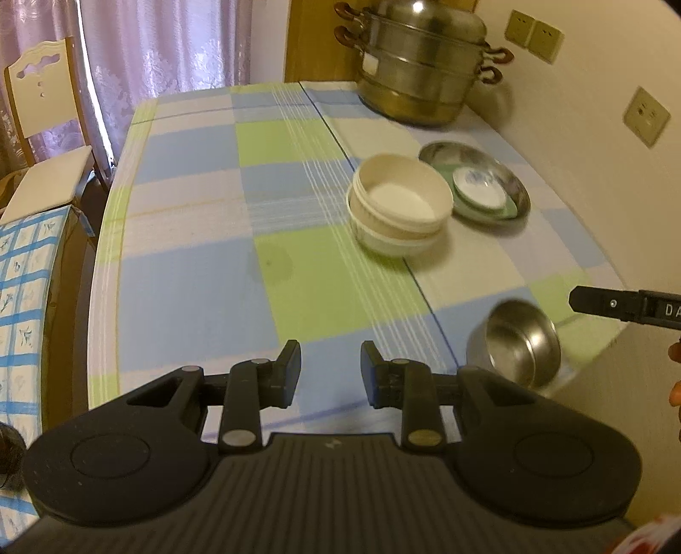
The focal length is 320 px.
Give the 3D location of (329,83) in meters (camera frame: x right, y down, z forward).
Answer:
(-0.007, -0.475, 0.712)

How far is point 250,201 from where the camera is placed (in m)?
0.425

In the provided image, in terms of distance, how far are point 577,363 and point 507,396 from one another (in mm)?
402

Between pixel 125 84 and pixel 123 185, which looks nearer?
pixel 123 185

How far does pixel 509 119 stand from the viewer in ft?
2.164

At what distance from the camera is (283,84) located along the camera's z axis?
0.680 meters

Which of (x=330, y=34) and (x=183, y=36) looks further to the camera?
(x=183, y=36)

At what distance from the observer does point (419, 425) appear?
0.214 ft

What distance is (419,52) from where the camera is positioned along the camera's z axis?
0.484m

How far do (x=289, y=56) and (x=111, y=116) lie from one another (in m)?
1.235

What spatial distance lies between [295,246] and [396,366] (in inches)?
11.68

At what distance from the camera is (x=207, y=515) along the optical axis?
37mm

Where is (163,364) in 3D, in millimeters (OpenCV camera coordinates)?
(-169, 95, 276)

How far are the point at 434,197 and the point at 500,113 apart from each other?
0.540 meters

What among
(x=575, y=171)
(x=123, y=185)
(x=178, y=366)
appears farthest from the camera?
(x=575, y=171)

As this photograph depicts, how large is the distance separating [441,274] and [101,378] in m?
0.420

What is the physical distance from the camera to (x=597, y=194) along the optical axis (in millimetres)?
477

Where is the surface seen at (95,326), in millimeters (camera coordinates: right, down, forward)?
(-267, 64, 281)

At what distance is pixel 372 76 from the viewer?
1.870 feet

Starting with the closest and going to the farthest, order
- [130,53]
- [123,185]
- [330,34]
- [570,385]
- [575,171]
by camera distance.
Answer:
[570,385] < [123,185] < [575,171] < [330,34] < [130,53]

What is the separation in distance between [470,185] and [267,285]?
397 millimetres

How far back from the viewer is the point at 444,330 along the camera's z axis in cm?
34.7
